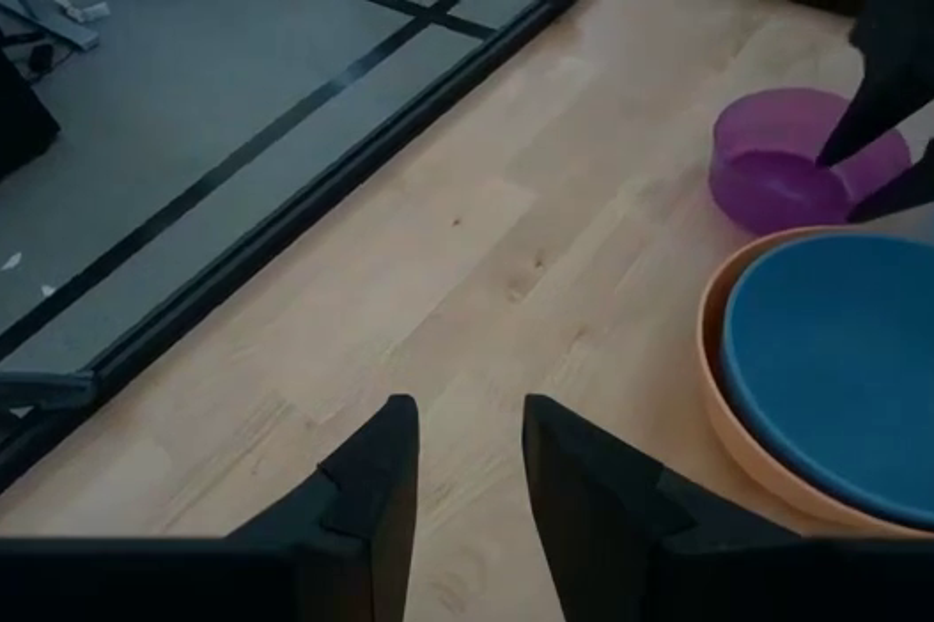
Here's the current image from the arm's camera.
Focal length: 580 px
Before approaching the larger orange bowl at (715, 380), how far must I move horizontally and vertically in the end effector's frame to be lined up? Right: 5.4 inches, down: 2.7 inches.
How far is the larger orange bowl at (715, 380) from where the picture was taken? About 11.4 inches.
